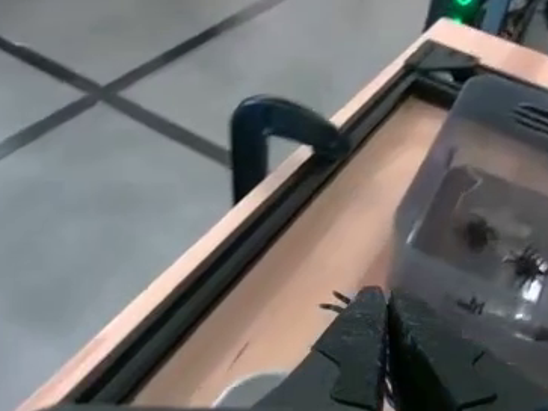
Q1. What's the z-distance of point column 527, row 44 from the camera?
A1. 2179 millimeters

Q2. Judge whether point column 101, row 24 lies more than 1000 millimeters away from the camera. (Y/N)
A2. Y

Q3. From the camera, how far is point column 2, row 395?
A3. 1150 millimeters

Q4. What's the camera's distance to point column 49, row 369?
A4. 1189 millimeters

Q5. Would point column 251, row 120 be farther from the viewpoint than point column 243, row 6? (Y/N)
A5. N

